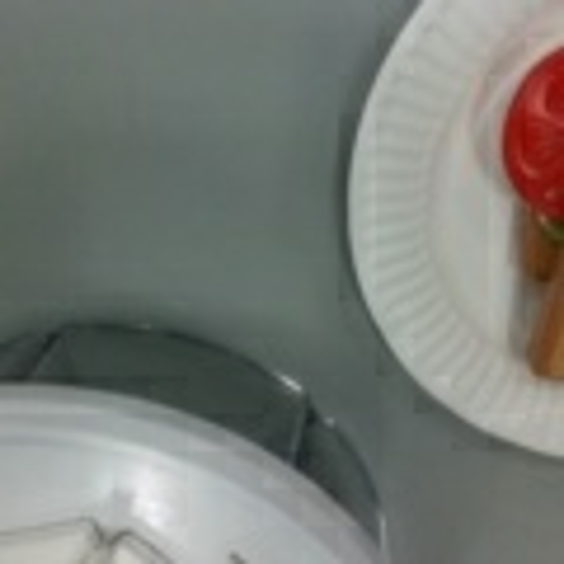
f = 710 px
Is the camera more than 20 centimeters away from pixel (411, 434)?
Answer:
Yes.
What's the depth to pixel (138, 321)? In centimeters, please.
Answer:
It's 31.6 centimeters away.
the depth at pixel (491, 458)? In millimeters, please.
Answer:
Maybe 327 millimeters.
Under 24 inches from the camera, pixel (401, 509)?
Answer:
Yes.
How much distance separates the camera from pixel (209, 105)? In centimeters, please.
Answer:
27.8 centimeters.
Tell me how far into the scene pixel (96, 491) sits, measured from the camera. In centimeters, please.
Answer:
24.7 centimeters, roughly.
